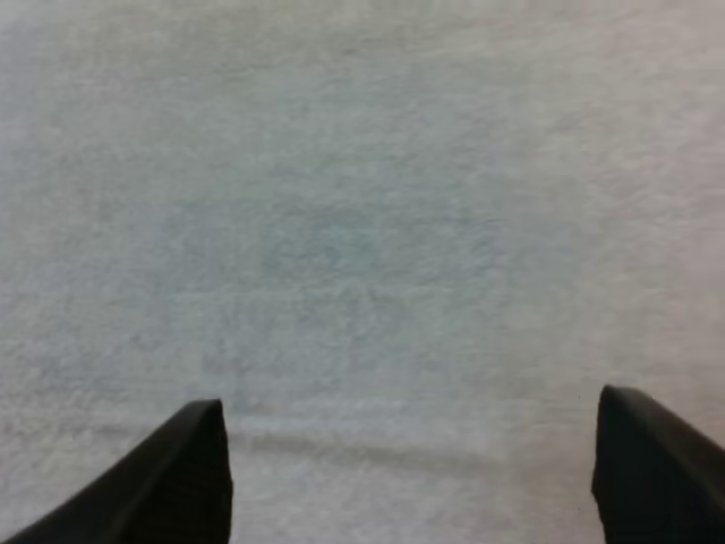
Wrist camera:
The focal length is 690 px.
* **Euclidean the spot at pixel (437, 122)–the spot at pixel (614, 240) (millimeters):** 130
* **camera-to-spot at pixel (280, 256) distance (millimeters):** 422
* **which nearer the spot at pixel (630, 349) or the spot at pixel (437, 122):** spot at pixel (630, 349)
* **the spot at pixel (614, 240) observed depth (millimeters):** 378
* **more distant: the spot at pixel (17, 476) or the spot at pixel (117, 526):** spot at pixel (17, 476)
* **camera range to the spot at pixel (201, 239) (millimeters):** 440
